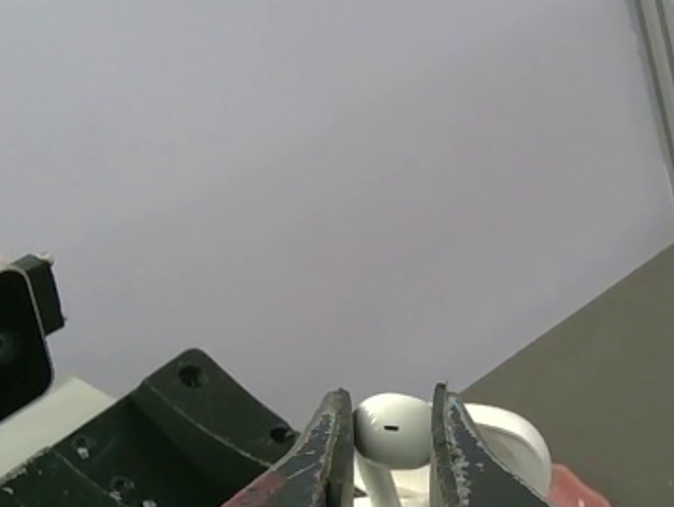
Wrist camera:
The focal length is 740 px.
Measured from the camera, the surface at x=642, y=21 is 765 millimetres away.
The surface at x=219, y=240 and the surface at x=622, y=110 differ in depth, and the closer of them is the surface at x=219, y=240.
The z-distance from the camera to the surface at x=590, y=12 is 749 millimetres.
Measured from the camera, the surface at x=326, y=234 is 683 millimetres away.
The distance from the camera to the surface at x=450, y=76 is 703 millimetres.
